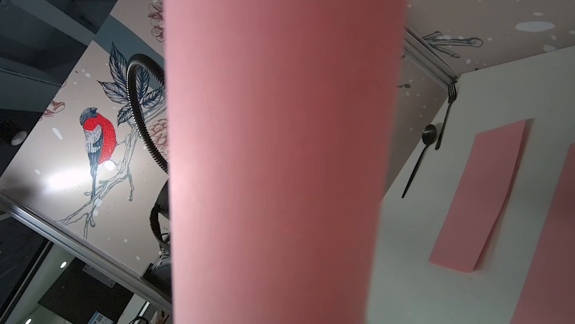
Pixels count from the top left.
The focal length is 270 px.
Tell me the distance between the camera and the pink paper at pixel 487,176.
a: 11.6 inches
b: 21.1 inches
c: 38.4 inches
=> b
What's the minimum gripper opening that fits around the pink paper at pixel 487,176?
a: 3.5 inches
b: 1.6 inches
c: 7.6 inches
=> a
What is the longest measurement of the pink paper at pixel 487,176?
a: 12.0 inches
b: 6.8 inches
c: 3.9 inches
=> a
